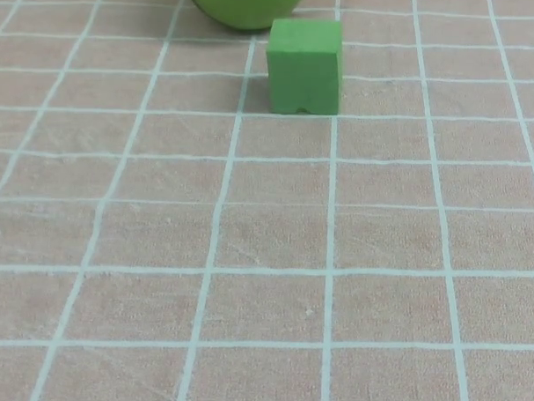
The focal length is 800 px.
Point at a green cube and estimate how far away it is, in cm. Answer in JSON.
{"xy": [304, 65], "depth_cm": 39.1}
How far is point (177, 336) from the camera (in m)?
0.293
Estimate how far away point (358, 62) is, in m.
0.449
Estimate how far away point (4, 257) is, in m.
0.319
